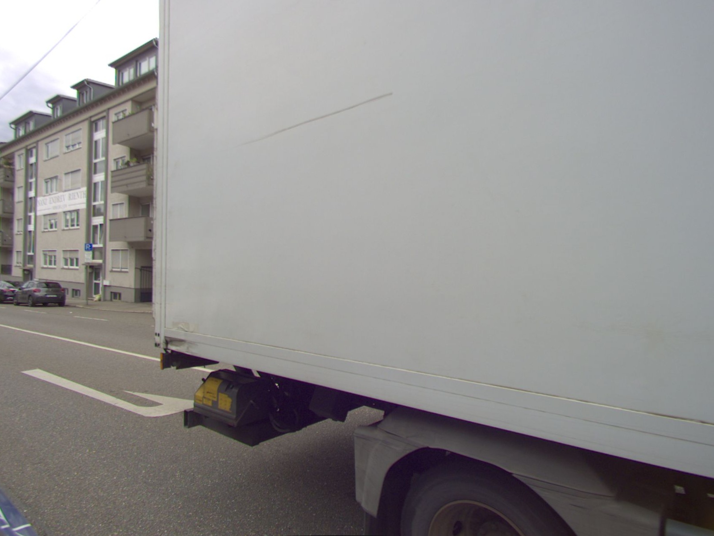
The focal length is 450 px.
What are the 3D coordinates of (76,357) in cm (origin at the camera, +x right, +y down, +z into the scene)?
(-529, 159, 782)

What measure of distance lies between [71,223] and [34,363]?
2886 cm

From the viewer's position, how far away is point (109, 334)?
37.8 feet

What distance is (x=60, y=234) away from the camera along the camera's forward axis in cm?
3143

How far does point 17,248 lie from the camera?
37139 millimetres

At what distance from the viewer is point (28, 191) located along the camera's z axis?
3617 centimetres

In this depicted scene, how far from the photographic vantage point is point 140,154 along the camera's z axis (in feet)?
9.87

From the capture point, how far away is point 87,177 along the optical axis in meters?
28.7

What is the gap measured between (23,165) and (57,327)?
33089mm

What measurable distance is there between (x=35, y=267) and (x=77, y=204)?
9084mm

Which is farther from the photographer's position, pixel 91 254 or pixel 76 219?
pixel 76 219

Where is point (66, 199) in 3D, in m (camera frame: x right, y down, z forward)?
(-21.90, -4.81, 31.12)

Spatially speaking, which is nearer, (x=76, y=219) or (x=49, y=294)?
(x=49, y=294)

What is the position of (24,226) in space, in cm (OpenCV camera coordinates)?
(-2927, -347, 3629)

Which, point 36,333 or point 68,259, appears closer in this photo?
point 36,333

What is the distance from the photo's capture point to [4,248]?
124 ft

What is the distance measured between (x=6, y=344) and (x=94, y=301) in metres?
20.6

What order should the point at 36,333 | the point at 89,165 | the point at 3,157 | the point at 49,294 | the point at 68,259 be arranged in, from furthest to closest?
1. the point at 3,157
2. the point at 68,259
3. the point at 89,165
4. the point at 49,294
5. the point at 36,333

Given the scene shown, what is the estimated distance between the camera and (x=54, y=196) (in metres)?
32.3

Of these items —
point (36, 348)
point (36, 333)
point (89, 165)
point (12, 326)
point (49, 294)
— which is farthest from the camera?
point (89, 165)

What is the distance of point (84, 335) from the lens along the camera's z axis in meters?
11.2

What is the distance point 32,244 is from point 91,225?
11.5 metres

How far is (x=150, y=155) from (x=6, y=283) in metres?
48.4
